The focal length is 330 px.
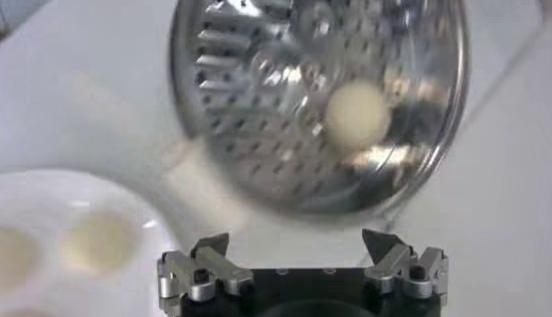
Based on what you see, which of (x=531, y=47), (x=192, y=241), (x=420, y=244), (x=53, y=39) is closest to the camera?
(x=53, y=39)

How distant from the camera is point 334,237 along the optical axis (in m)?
0.56

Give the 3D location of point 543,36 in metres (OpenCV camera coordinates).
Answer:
(0.568, -0.259, 0.679)

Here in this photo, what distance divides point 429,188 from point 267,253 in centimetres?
33.0

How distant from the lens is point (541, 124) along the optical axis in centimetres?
57.5

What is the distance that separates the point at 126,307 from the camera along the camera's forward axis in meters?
0.45

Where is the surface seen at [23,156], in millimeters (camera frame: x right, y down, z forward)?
(-298, -2, 390)

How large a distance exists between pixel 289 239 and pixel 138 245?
0.738ft

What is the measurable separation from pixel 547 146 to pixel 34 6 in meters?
1.14

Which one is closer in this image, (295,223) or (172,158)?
(172,158)

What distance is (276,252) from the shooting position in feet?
1.71

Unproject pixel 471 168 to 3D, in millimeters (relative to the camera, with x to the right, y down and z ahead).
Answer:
(366, 19, 601)

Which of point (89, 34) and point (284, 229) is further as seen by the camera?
point (284, 229)

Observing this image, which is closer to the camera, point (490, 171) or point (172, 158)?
point (172, 158)

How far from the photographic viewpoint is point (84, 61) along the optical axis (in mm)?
402

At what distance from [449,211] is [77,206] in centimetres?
58.5

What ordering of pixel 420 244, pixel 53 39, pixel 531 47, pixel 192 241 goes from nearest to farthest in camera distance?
pixel 53 39 < pixel 192 241 < pixel 420 244 < pixel 531 47

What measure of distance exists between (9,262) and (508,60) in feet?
2.94

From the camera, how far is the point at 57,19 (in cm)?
38.8

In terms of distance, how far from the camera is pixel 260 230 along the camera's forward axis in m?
0.51

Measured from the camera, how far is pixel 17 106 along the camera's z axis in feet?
1.26

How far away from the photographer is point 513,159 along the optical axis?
570 mm

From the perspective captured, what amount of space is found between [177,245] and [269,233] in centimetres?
13.8
